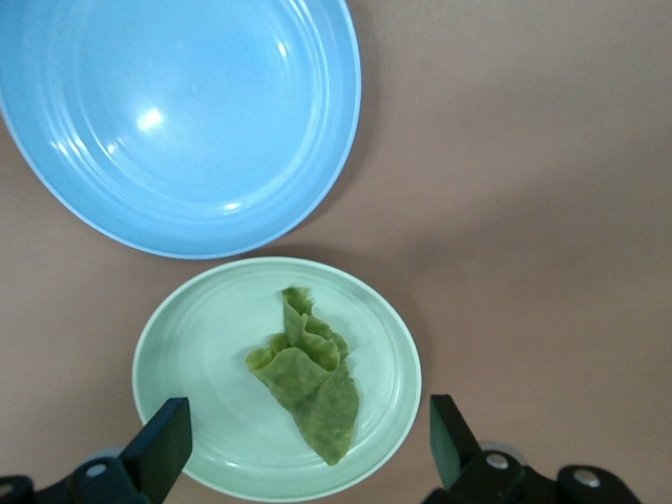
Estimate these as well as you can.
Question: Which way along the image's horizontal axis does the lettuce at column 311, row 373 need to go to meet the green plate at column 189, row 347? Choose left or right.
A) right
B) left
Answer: B) left

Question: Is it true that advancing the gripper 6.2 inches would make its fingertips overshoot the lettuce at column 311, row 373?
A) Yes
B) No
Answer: A) Yes

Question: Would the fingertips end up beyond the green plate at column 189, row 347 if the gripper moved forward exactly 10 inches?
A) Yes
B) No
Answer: A) Yes

